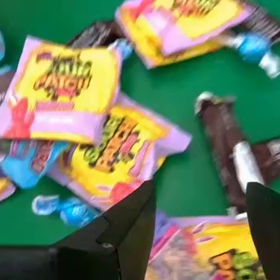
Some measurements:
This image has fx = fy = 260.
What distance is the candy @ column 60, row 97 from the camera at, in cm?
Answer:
Roughly 17.8 centimeters.
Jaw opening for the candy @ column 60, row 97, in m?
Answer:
Roughly 0.077 meters.
